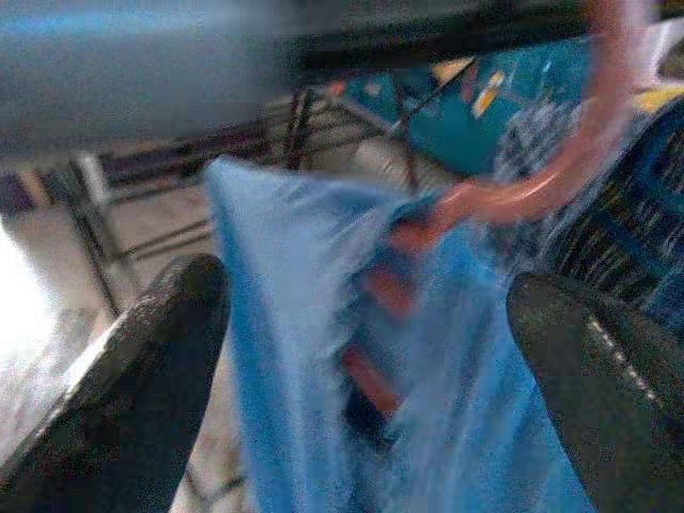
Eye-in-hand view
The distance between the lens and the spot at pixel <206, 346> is 8 centimetres.
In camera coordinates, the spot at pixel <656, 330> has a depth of 7 centimetres.
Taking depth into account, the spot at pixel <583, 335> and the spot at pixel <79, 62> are 9 centimetres apart.
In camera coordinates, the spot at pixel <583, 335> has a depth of 7 centimetres.
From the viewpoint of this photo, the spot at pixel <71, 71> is 7 centimetres away.
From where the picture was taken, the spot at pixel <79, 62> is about 7 centimetres away.
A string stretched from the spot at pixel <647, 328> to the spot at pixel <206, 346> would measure 7 centimetres.
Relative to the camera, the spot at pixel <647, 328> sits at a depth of 7 centimetres.
